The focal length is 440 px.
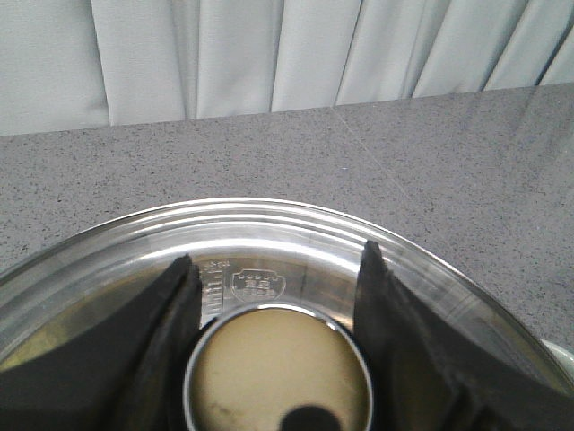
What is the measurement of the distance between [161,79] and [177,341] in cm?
42.1

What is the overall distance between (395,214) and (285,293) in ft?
0.820

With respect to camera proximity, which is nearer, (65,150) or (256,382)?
(256,382)

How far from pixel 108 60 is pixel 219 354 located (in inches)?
16.08

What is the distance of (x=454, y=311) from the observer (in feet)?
0.607

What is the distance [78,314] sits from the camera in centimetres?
17.7

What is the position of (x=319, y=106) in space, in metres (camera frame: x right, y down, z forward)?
(0.043, -0.118, 0.585)

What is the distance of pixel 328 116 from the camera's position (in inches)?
22.42

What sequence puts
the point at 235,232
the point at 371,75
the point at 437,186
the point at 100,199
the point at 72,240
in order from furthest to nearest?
the point at 371,75 > the point at 437,186 > the point at 100,199 > the point at 235,232 > the point at 72,240

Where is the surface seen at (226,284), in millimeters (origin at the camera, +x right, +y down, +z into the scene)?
(-29, 43, 212)

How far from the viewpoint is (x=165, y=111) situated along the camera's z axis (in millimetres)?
502

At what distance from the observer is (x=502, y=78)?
2.254 ft

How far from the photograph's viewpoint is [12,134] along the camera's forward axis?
17.85 inches

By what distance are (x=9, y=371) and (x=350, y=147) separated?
476 millimetres

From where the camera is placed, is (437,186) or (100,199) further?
(437,186)

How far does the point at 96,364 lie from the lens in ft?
0.227

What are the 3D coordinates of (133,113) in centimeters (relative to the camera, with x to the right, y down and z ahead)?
(-17.0, -9.0, 48.6)

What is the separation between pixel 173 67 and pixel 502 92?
0.510 m

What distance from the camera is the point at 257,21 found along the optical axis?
478 millimetres

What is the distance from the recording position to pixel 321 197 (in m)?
0.444

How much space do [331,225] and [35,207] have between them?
29.3 centimetres

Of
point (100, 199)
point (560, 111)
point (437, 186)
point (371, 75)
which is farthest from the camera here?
point (560, 111)

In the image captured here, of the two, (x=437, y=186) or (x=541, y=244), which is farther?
(x=437, y=186)
